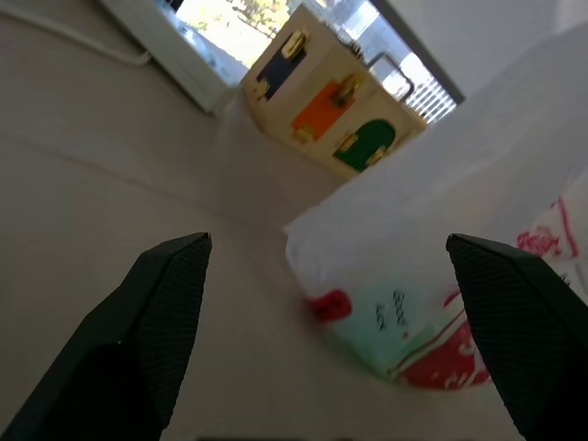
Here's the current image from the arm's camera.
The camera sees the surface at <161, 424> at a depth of 7.0 centimetres.
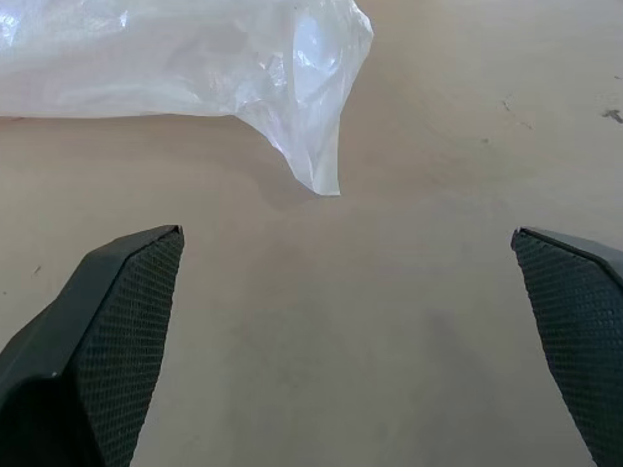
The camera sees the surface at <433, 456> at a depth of 9.9 centimetres.
